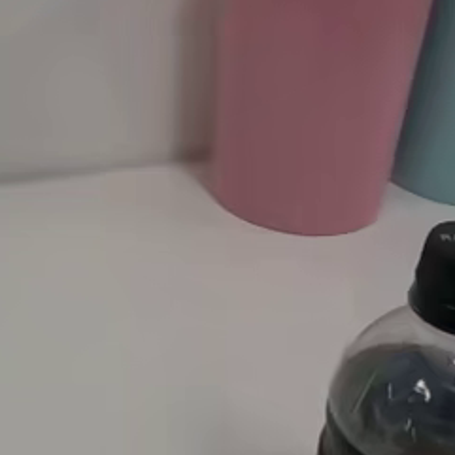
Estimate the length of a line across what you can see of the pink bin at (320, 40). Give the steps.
True size ≈ 14.5 cm
Edges: (220, 52), (409, 87)
Size in the image = sqrt((409 - 220)^2 + (87 - 52)^2) = 192 px
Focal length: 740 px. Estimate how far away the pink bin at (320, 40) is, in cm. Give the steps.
Depth = focal length * true size / size in the image = 740 * 14.5 / 192 = 55.9 cm
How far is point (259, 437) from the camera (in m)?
0.394
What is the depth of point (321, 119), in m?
0.542
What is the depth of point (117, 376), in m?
0.418
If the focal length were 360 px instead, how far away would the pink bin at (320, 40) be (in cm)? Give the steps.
Depth = focal length * true size / size in the image = 360 * 14.5 / 192 = 27.2 cm
